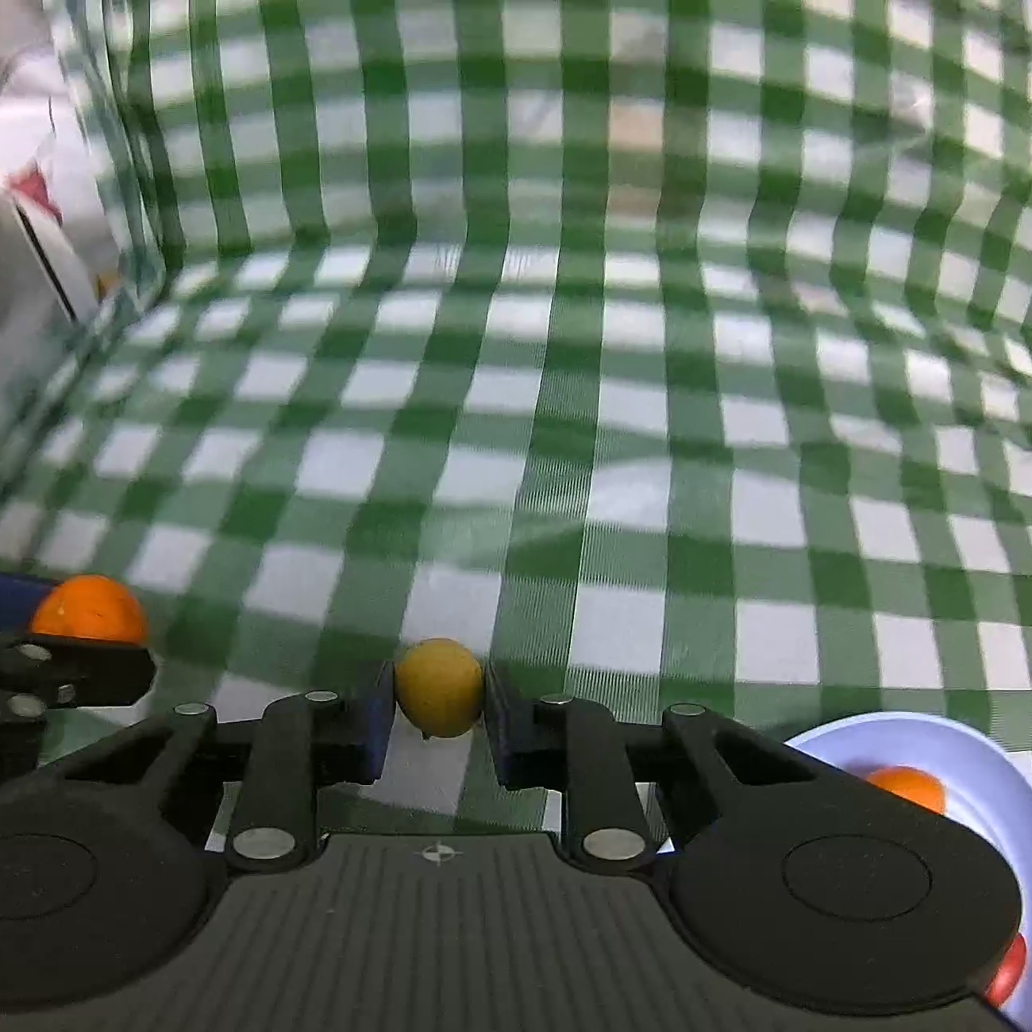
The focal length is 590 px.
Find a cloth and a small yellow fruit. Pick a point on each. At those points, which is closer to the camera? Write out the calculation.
Cloth: pixel (676, 385), depth ≈ 26.9 cm
Small yellow fruit: pixel (438, 675), depth ≈ 13.5 cm
Compare the depths: 13.5 < 26.9
Closer: small yellow fruit
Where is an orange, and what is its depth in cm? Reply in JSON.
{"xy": [90, 603], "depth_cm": 15.3}
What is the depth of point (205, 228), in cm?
37.1
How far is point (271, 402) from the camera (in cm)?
28.8
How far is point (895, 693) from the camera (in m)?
0.169
